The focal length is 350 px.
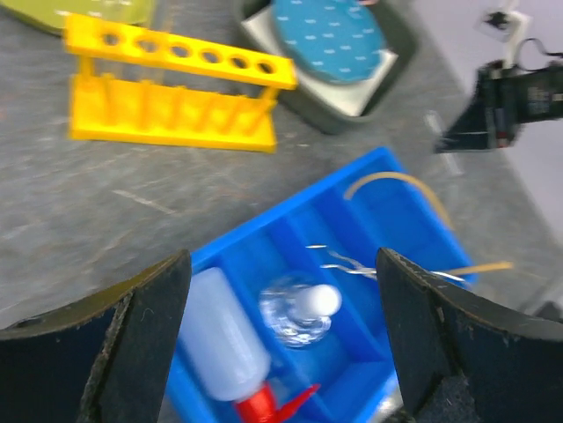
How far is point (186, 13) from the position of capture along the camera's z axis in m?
0.495

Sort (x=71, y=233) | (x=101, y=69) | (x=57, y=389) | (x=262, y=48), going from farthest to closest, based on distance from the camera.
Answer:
(x=262, y=48), (x=101, y=69), (x=71, y=233), (x=57, y=389)

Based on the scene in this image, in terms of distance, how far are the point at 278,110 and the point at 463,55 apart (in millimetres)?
557

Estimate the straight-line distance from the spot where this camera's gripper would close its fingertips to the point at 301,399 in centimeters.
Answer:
19.1

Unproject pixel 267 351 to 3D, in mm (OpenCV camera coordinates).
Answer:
(-17, 127, 315)

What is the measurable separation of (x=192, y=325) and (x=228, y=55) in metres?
0.279

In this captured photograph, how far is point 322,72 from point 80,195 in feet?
1.166

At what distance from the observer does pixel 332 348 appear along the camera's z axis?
0.381 m

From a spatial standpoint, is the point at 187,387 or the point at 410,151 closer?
the point at 187,387

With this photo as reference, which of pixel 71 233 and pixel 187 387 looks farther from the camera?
pixel 71 233

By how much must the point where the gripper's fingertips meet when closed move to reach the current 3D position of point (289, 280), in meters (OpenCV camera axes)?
(0.005, 0.048, 0.189)

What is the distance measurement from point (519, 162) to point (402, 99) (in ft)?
1.040

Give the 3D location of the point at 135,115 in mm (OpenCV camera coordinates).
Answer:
(-169, -110, 385)

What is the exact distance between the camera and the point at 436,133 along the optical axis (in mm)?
657

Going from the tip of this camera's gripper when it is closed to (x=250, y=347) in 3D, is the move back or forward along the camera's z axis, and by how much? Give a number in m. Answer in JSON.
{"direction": "forward", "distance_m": 0.150}

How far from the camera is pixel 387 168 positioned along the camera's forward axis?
438mm

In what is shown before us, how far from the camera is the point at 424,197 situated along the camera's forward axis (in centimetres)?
43.4

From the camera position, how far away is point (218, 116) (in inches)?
17.07

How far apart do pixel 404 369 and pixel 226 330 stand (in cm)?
20.8

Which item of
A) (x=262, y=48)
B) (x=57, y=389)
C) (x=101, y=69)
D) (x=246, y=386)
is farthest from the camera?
(x=262, y=48)

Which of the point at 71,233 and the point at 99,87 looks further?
the point at 99,87

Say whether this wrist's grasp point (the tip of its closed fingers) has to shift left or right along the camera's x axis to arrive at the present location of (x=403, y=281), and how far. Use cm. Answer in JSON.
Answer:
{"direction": "right", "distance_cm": 4.0}

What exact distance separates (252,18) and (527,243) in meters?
0.626

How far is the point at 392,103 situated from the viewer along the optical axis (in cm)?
63.2

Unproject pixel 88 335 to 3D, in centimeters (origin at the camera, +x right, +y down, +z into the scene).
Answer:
(-4.2, 2.6, 7.2)

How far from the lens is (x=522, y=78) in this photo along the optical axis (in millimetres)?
382

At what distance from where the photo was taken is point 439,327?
0.087 metres
